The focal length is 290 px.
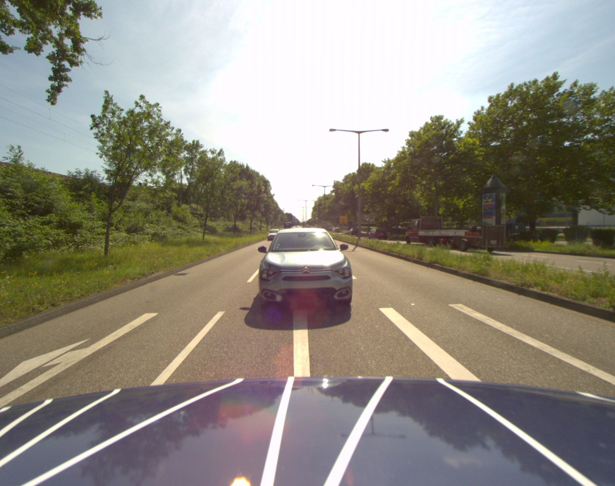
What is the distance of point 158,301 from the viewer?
6.91 metres

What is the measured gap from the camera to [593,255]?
16.5 metres

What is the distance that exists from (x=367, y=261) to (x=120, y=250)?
13658mm

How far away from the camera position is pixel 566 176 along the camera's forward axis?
27.0 m

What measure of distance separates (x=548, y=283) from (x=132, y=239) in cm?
2046

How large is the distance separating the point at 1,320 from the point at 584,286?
10876mm

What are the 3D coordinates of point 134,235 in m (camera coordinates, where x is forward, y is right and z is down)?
(18.70, -11.59, -0.52)

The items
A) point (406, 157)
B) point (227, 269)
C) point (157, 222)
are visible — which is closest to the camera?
point (227, 269)

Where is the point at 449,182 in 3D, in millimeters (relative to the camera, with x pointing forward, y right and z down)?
(27476, 13102, -5623)

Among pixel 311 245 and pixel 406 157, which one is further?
pixel 406 157

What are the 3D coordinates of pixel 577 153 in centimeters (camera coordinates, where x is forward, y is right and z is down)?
(2473, 2200, -731)

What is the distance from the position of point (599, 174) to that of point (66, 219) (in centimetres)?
3970

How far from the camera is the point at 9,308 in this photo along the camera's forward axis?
538 centimetres

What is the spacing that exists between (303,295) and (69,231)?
15.4m

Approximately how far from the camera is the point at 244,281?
9.26m

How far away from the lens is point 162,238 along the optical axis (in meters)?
20.9

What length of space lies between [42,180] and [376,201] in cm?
4237

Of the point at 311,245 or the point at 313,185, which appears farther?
the point at 313,185

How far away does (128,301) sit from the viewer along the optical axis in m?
6.95

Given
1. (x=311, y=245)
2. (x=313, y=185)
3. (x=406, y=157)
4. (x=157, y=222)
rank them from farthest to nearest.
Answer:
(x=313, y=185), (x=406, y=157), (x=157, y=222), (x=311, y=245)

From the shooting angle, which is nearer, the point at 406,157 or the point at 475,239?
the point at 475,239

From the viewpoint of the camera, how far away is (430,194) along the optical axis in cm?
3365

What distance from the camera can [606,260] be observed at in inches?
620
